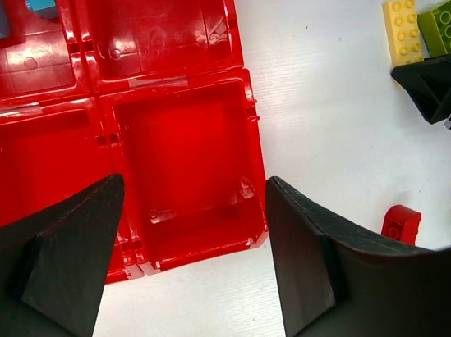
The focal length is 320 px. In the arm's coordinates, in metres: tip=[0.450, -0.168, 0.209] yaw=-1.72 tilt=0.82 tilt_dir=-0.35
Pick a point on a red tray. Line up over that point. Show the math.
Red tray: pixel (131, 86)
Where the gripper would land: (161, 147)
Gap right in the image: about -0.028 m
Gap up in the image: about 0.053 m
Image right, in the arm's axes = (cos(yaw), sin(yaw)) = (cos(-1.72), sin(-1.72)) = (-0.149, -0.989)
Image up, in the arm's axes = (-sin(yaw), cos(yaw)) = (0.989, -0.149)
Move = gap right * image right + gap up * image up = -0.028 * (-0.149, -0.989) + 0.053 * (0.989, -0.149) = (0.057, 0.020) m
Target = tip + move = (0.450, -0.168) + (0.057, 0.020) = (0.507, -0.148) m
Length of the move = sqrt(0.057^2 + 0.020^2) = 0.060 m
Already lined up (within 0.02 m)? 0.060 >= 0.02, so no
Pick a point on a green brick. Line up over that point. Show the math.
Green brick: pixel (441, 25)
Where the gripper would land: (161, 147)
Gap right in the image: about 0.303 m
Gap up in the image: about 0.131 m
Image right, in the arm's axes = (cos(yaw), sin(yaw)) = (cos(-1.72), sin(-1.72)) = (-0.149, -0.989)
Image up, in the arm's axes = (-sin(yaw), cos(yaw)) = (0.989, -0.149)
Move = gap right * image right + gap up * image up = 0.303 * (-0.149, -0.989) + 0.131 * (0.989, -0.149) = (0.084, -0.319) m
Target = tip + move = (0.450, -0.168) + (0.084, -0.319) = (0.534, -0.487) m
Length of the move = sqrt(0.084^2 + (-0.319)^2) = 0.330 m
Already lined up (within 0.02 m)? 0.330 >= 0.02, so no
